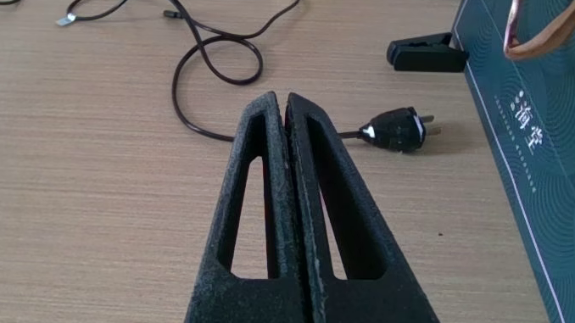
So is the point at x=134, y=169 further from the camera than 18 cm, would you say?
(a) No (b) Yes
Answer:
b
Estimate how far from the lens the point at x=304, y=42 is.
(a) 134 cm (b) 46 cm (c) 79 cm
Answer:
b
At what distance from the camera does the point at x=56, y=192 appear?
(a) 34 cm (b) 48 cm (c) 96 cm (d) 68 cm
Answer:
a
Estimate the camera's range to the point at x=36, y=195.
(a) 19 cm (b) 34 cm
Answer:
b
